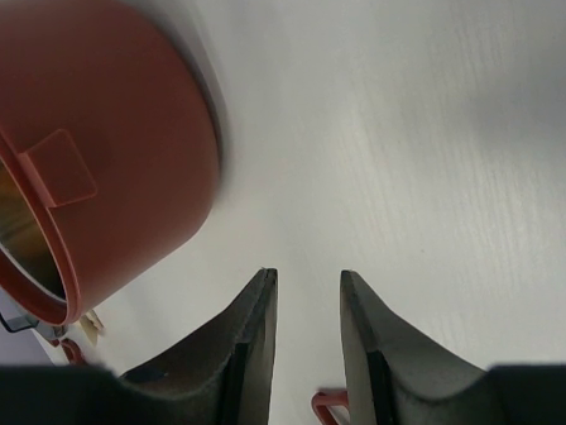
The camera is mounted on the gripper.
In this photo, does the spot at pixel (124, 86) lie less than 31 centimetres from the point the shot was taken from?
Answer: Yep
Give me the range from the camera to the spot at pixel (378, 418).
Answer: Looks like 6.9 centimetres.
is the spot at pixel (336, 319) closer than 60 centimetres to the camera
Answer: Yep
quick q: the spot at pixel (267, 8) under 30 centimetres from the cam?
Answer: Yep
